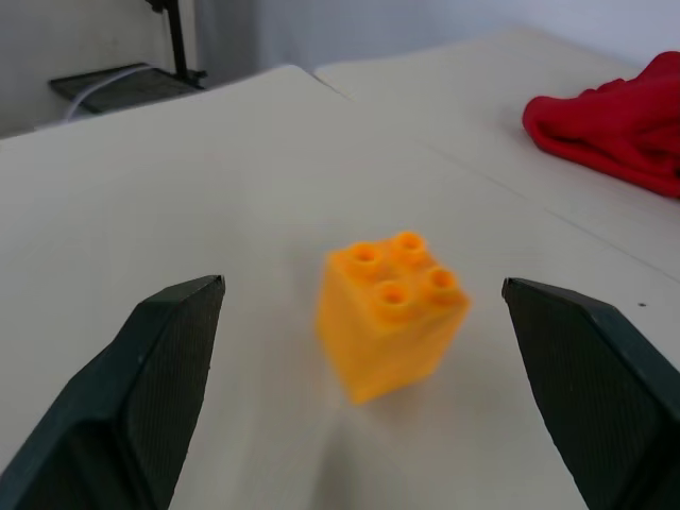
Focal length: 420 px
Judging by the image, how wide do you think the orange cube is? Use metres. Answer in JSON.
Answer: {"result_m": 0.049}
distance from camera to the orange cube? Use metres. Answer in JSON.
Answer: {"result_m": 0.119}
